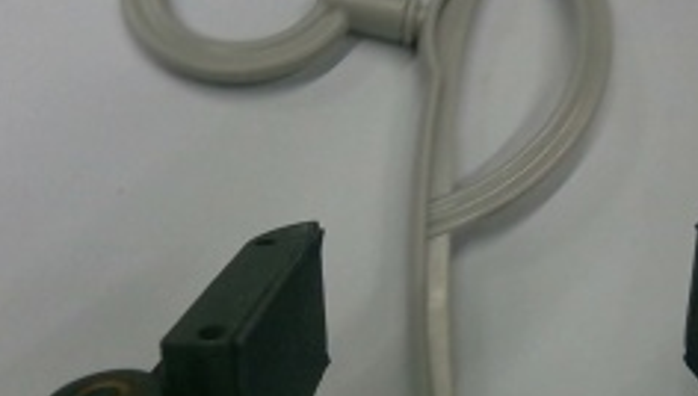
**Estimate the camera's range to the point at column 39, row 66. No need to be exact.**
The depth is 0.18 m.

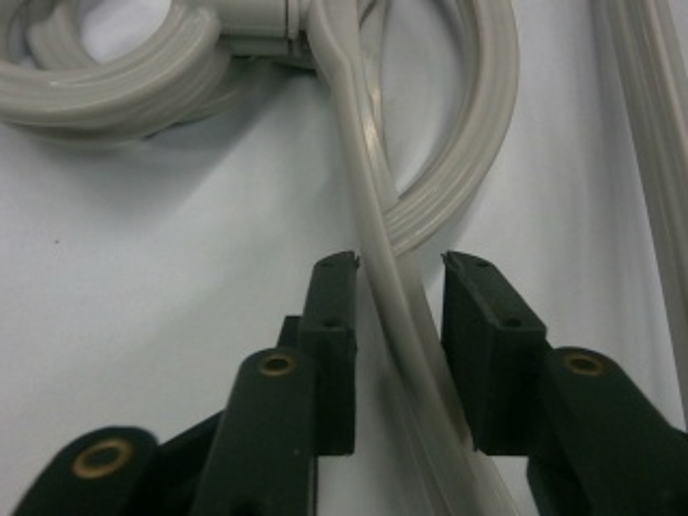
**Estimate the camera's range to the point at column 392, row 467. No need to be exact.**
The depth is 0.11 m.

